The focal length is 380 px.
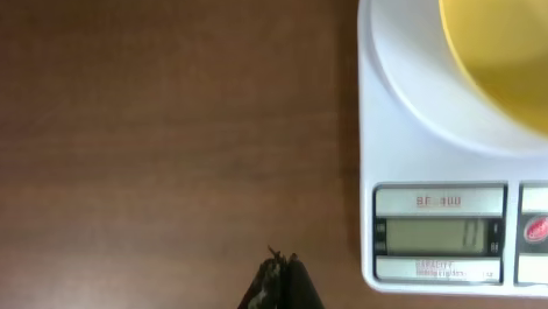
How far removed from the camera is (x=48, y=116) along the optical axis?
0.26 meters

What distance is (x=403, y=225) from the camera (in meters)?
0.20

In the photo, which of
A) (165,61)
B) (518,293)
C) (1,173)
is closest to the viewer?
(518,293)

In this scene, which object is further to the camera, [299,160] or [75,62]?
[75,62]

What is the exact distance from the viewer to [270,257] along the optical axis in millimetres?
237

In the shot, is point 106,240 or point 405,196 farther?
point 106,240

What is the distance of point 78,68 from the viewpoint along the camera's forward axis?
258mm

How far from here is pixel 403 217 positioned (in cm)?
20.2

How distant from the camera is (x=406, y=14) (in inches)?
7.04

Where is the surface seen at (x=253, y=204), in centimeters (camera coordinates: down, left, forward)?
(3.1, 1.3, 23.8)

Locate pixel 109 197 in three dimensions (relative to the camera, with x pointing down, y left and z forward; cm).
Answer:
(2.9, 10.9, 25.7)

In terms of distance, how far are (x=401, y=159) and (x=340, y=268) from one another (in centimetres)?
7.9

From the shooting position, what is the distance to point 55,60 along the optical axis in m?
0.26

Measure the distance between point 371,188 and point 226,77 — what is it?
4.41 inches

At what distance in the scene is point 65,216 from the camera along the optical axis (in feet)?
0.87

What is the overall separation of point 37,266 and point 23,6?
0.18m

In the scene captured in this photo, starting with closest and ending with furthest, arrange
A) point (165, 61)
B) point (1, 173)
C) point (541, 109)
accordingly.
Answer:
point (541, 109) < point (165, 61) < point (1, 173)

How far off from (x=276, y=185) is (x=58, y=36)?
0.589 ft

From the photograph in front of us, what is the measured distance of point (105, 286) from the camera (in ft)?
0.85

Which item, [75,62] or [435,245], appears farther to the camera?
[75,62]

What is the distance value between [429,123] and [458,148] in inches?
0.92

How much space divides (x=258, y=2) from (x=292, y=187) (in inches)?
4.55

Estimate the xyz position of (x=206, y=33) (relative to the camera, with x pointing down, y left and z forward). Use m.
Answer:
(-0.077, 0.042, 0.240)
